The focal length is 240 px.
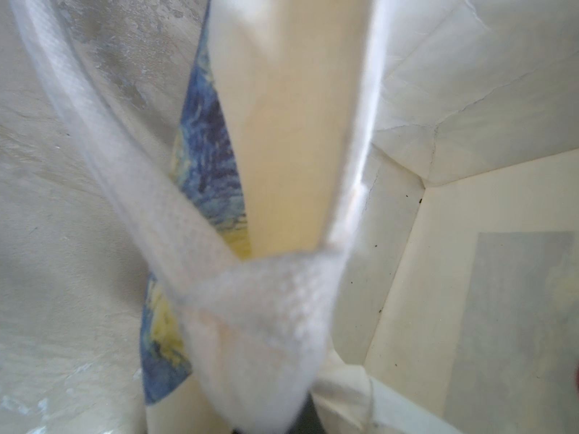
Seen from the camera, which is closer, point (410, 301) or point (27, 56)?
point (27, 56)

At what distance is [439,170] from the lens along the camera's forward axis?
0.304 metres

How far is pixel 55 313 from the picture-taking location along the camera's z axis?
0.418ft

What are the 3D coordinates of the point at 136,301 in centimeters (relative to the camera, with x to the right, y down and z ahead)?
(-9.7, 5.0, 15.2)

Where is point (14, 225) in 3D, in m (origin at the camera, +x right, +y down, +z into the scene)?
(-0.144, 0.004, 0.123)

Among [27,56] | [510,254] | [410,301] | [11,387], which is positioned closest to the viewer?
[11,387]

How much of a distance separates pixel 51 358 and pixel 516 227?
0.368 metres

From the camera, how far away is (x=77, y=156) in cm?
14.5

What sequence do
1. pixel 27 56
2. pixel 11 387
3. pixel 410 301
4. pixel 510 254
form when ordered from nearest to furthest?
pixel 11 387 → pixel 27 56 → pixel 510 254 → pixel 410 301

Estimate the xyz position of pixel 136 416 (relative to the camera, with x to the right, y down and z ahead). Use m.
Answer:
(-0.090, 0.110, 0.142)

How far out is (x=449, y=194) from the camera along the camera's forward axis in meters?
0.301

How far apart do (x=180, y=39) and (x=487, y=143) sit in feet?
0.995

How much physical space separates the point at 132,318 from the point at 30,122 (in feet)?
0.400

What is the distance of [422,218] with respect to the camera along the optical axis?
307 mm

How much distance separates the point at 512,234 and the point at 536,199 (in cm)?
3.6

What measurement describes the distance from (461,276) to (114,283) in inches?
12.50

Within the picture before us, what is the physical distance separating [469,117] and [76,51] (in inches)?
12.91

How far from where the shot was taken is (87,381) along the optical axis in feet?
0.430

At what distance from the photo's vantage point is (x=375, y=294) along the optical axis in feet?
0.950

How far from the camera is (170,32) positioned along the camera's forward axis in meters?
0.200

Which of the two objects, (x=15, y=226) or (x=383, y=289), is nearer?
(x=15, y=226)

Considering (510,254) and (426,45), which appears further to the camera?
(510,254)

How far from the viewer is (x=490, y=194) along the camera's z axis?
263 millimetres
